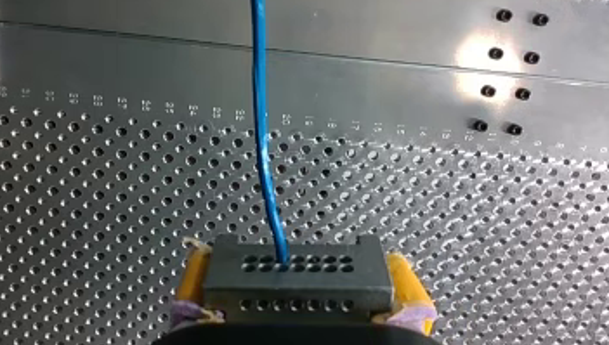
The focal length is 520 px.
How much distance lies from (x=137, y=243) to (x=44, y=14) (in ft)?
0.682

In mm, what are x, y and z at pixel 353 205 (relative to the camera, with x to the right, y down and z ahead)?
(44, 30, 477)

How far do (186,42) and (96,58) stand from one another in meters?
0.075

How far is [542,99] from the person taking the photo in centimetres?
45.2

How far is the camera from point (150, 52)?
432 millimetres

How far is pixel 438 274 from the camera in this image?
0.496 m

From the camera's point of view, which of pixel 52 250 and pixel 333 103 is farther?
pixel 52 250

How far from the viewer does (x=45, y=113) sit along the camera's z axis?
17.42 inches

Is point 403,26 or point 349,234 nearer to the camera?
point 403,26

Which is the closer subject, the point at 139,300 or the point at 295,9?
the point at 295,9

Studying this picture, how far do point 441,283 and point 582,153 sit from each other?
0.170m

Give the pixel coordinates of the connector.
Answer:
[299, 279]

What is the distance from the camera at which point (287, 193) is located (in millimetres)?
469

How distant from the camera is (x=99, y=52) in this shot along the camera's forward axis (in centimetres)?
43.1

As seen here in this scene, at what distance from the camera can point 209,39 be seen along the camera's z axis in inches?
16.92

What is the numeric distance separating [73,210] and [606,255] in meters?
0.493

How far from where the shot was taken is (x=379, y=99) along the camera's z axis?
448 mm

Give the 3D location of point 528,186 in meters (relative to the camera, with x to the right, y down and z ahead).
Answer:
(0.200, 0.013, 0.474)
